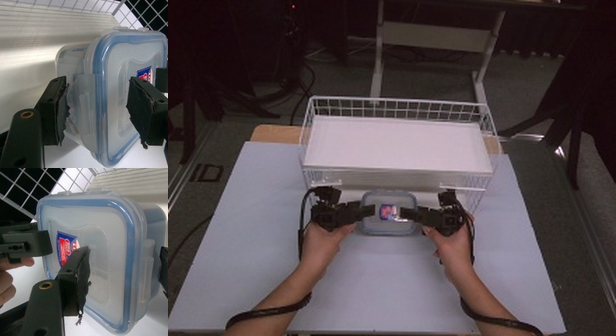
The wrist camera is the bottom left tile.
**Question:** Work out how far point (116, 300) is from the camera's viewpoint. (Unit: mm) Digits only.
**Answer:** 88

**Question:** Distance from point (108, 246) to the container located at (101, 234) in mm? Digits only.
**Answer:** 9

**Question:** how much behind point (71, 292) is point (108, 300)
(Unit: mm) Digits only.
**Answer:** 22

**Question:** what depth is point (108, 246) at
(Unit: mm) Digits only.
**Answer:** 87

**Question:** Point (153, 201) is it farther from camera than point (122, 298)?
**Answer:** yes

